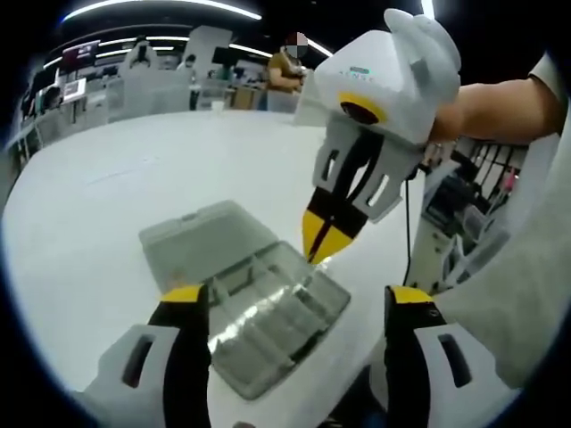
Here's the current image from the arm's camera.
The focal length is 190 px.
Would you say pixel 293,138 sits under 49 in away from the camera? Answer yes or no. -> Yes.
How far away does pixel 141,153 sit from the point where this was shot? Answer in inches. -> 15.4 in, roughly.
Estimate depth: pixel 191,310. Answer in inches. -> Pixel 191,310 sits about 3.0 in away.
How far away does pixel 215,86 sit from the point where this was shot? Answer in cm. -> I'd say 234.0 cm.
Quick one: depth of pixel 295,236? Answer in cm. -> Close to 32.3 cm.
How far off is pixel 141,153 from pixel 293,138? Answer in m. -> ~0.621 m
